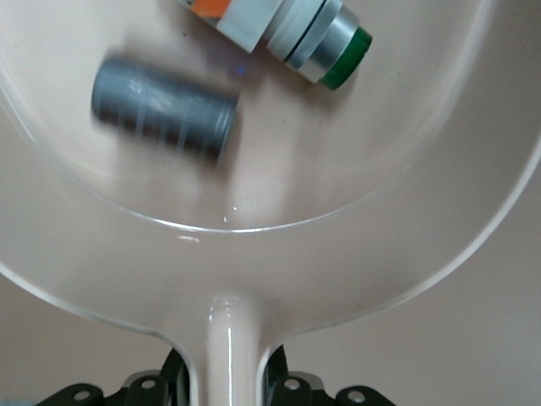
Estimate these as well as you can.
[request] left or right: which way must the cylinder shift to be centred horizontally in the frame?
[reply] right
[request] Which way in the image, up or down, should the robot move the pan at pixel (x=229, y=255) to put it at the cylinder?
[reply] up
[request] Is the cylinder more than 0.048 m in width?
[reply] no
